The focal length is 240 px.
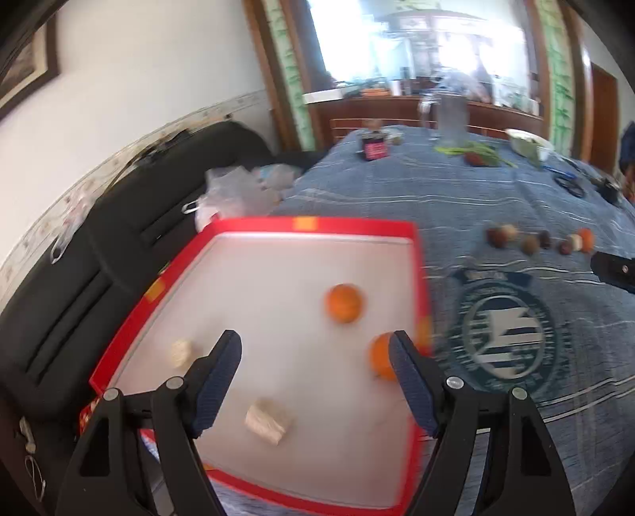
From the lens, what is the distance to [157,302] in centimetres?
22.4

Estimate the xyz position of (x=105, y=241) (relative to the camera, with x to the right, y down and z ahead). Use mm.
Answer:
(-769, -101, 649)

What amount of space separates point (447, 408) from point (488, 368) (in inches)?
4.85

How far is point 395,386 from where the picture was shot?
14.6 cm

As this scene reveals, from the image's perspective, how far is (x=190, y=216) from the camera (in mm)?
905

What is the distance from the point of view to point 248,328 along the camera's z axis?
0.200m

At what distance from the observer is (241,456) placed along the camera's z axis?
0.120m

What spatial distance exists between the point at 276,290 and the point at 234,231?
0.130m

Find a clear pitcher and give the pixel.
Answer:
(451,115)

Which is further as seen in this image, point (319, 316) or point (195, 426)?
point (319, 316)

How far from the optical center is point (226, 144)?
41.57 inches

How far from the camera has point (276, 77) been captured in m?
1.134

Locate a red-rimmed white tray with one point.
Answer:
(413, 246)

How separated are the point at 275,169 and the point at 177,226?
0.478 meters

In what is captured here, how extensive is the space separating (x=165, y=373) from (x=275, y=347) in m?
0.103

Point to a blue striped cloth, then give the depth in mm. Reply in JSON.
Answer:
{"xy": [457, 199], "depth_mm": 313}

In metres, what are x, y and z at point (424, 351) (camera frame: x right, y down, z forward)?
(0.071, 0.053, 0.141)

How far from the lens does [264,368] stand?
0.170 m

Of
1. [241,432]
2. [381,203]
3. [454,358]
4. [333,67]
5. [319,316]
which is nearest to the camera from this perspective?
[241,432]

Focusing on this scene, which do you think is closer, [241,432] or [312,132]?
[241,432]
